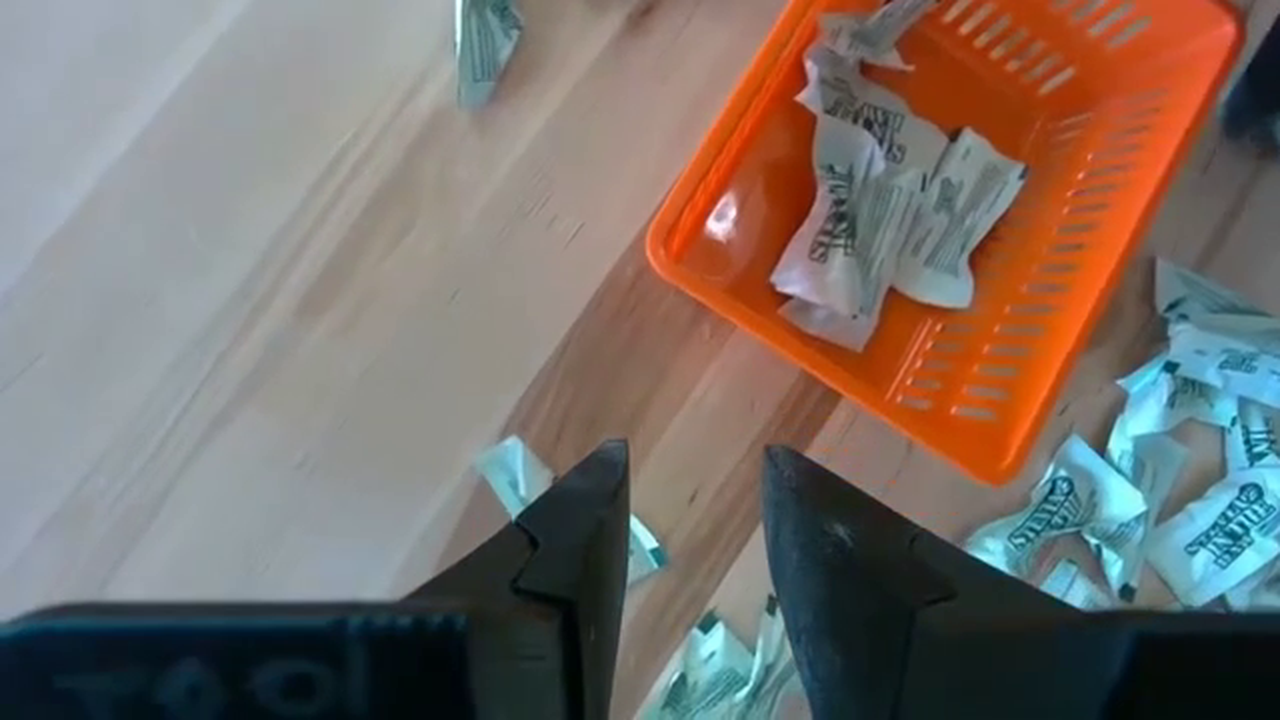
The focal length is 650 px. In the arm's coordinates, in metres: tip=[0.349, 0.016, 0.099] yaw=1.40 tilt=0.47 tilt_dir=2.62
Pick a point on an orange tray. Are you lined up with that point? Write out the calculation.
Orange tray: at (1083, 79)
Going straight down, the gripper lands at: (623, 455)
Gap right in the picture ≈ 0.150 m
Gap up in the picture ≈ 0.123 m
Picture right, in the arm's axes = (cos(yaw), sin(yaw)) = (cos(1.40), sin(1.40)) = (0.170, 0.985)
Picture up, in the arm's axes = (-sin(yaw), cos(yaw)) = (-0.985, 0.170)
Move = gap right × picture right + gap up × picture up = 0.150 × (0.170, 0.985) + 0.123 × (-0.985, 0.170) = (-0.096, 0.169) m
New position = tip + move = (0.349, 0.016) + (-0.096, 0.169) = (0.253, 0.185) m
Length of the move = √((-0.096)² + 0.169²) = 0.194 m
Lined up (within 0.02 m)? 0.194 ≥ 0.02, so no
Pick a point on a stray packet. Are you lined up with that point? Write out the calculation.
Stray packet: at (981, 179)
Going straight down, the gripper lands at: (623, 455)
Gap right in the picture ≈ 0.121 m
Gap up in the picture ≈ 0.093 m
Picture right, in the arm's axes = (cos(yaw), sin(yaw)) = (cos(1.40), sin(1.40)) = (0.170, 0.985)
Picture up, in the arm's axes = (-sin(yaw), cos(yaw)) = (-0.985, 0.170)
Move = gap right × picture right + gap up × picture up = 0.121 × (0.170, 0.985) + 0.093 × (-0.985, 0.170) = (-0.071, 0.135) m
New position = tip + move = (0.349, 0.016) + (-0.071, 0.135) = (0.278, 0.151) m
Length of the move = √((-0.071)² + 0.135²) = 0.153 m
Lined up (within 0.02 m)? 0.153 ≥ 0.02, so no
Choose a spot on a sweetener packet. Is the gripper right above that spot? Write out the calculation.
Sweetener packet: at (1083, 497)
Going straight down, the gripper lands at: (623, 455)
Gap right in the picture ≈ 0.164 m
Gap up in the picture ≈ -0.016 m
Picture right, in the arm's axes = (cos(yaw), sin(yaw)) = (cos(1.40), sin(1.40)) = (0.170, 0.985)
Picture up, in the arm's axes = (-sin(yaw), cos(yaw)) = (-0.985, 0.170)
Move = gap right × picture right + gap up × picture up = 0.164 × (0.170, 0.985) + (-0.016) × (-0.985, 0.170) = (0.044, 0.159) m
New position = tip + move = (0.349, 0.016) + (0.044, 0.159) = (0.393, 0.175) m
Length of the move = √(0.044² + 0.159²) = 0.165 m
Lined up (within 0.02 m)? 0.165 ≥ 0.02, so no
